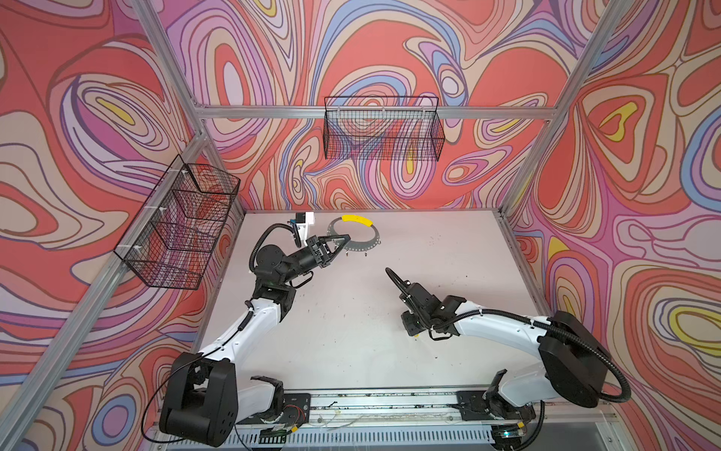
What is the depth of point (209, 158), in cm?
103.0
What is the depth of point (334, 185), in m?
1.179
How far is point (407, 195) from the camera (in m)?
1.224
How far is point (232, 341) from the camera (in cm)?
47.3
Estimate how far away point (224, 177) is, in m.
0.869
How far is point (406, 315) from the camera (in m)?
0.788
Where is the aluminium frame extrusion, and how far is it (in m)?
(198, 147), 0.898 m
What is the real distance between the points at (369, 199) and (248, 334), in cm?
85.9
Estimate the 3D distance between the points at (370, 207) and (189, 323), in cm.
82.7
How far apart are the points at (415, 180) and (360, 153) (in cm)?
26.8
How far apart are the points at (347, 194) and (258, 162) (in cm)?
38.6
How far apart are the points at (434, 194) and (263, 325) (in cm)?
93.9
